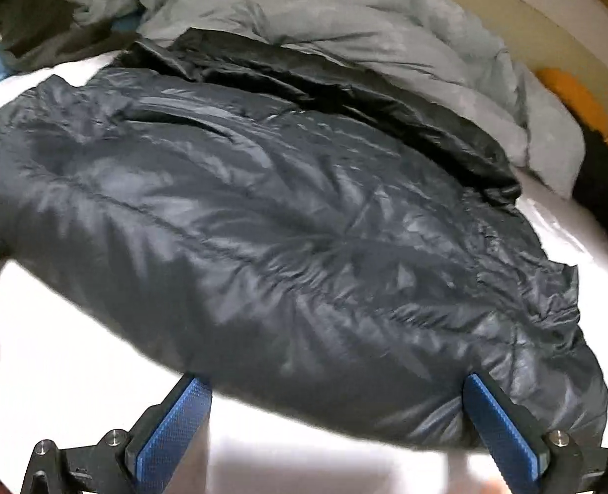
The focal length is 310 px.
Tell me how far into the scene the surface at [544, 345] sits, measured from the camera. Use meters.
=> Roughly 0.110 m from the viewpoint.
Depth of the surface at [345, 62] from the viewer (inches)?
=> That's 20.5 in.
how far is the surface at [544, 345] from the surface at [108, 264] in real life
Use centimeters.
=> About 19.7 cm apart.
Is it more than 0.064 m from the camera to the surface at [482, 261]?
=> Yes
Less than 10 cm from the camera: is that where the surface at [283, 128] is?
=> No
